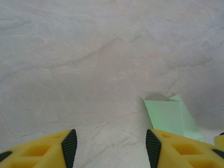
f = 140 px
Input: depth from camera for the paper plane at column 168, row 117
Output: About 27.8 cm from the camera.
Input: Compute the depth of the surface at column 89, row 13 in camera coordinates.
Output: Somewhere near 34.5 cm.
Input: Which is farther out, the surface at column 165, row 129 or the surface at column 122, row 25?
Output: That's the surface at column 122, row 25.
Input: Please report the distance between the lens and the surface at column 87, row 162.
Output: 21.7 cm.
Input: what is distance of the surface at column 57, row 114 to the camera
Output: About 23.5 cm.
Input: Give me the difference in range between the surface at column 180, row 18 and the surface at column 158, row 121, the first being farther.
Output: The surface at column 180, row 18 is 14.9 cm farther back.
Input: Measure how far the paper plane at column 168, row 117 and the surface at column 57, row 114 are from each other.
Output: They're about 21.3 cm apart.
